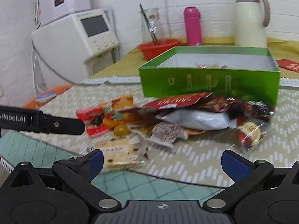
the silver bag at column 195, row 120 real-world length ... 11 centimetres
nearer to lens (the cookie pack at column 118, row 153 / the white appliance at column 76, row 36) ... the cookie pack
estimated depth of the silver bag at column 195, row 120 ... 23 centimetres
